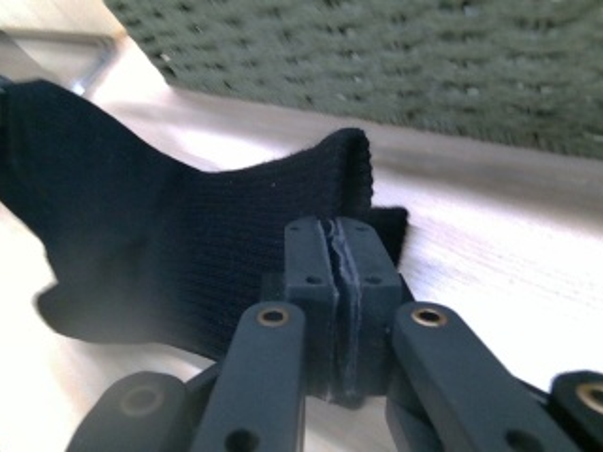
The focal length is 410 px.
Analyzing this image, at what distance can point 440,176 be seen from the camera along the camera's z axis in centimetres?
15.9

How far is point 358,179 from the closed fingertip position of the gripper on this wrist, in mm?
24

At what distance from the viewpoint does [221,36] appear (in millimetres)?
190

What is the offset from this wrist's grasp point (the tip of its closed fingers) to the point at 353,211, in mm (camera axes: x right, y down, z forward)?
(10, -10, 14)

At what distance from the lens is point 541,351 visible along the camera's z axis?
120mm

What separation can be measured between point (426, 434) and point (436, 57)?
0.390 ft

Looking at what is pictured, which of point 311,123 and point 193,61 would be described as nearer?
point 311,123

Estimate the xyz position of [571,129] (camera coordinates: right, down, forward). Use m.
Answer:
(0.088, -0.032, 0.134)

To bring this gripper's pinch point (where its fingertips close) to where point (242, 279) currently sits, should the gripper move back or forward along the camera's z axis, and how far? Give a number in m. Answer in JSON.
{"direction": "forward", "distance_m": 0.020}

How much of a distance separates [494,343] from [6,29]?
57.6cm

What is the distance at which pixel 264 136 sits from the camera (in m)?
0.207

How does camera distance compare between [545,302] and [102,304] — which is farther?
[102,304]

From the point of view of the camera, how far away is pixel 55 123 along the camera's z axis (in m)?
0.225

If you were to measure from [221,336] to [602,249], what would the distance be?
120mm

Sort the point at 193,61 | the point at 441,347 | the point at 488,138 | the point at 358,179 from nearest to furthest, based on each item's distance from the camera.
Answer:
the point at 441,347 → the point at 358,179 → the point at 488,138 → the point at 193,61

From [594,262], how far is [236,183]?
12.8cm

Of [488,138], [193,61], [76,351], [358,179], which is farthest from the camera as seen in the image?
[193,61]

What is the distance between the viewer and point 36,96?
0.226 metres

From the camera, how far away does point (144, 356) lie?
0.168 metres

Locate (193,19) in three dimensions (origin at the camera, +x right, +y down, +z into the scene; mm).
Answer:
(-51, -98, 190)

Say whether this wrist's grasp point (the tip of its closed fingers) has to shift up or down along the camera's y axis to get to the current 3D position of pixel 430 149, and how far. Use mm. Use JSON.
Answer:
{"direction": "up", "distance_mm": 37}

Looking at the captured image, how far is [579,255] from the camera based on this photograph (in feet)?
0.421

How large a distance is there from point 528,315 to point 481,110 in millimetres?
72

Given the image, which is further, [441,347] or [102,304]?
[102,304]

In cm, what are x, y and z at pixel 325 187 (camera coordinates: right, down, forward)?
(0.7, -1.1, 12.2)

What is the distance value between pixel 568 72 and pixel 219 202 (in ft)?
0.420

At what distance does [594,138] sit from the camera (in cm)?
13.3
